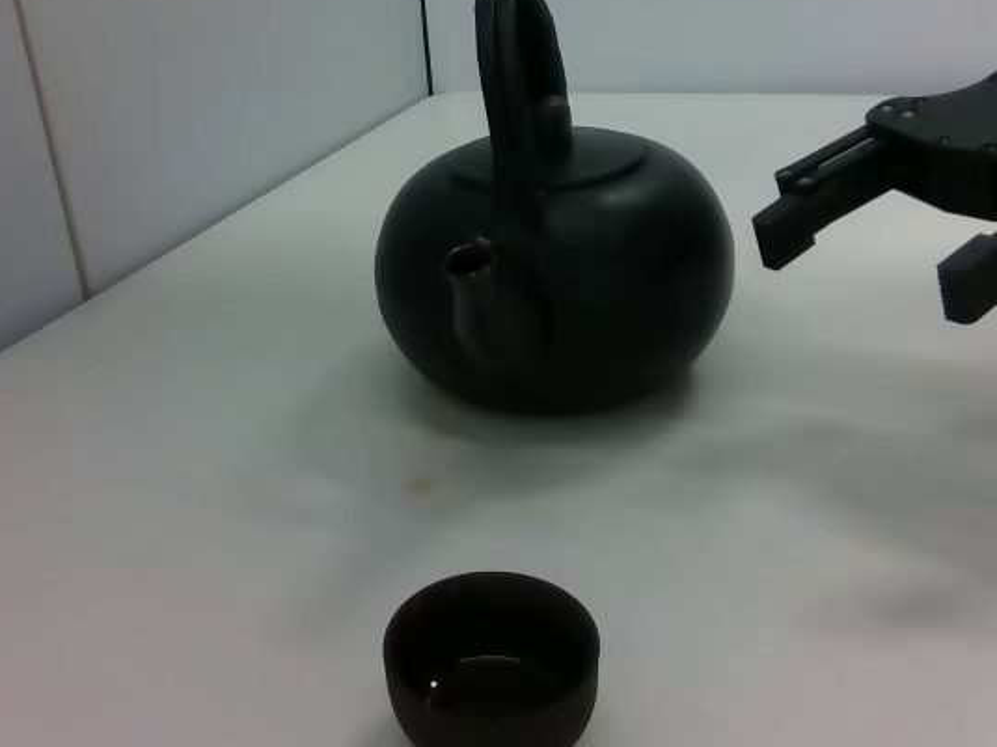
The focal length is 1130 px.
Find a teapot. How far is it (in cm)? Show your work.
Pixel: (556, 254)
Edge pixels: (434, 159), (732, 277)
Span in the image = √((732 - 434)² + (277 - 159)²) = 321 px
Actual span ≈ 11.6 cm
Distance from the camera = focal length × actual span / span in the image = 1130 × 11.6 / 321 = 40.8 cm
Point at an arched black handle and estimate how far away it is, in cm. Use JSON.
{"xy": [522, 77], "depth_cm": 38.0}
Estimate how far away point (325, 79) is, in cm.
74.6
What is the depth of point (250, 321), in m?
0.53
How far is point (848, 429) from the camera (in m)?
0.39
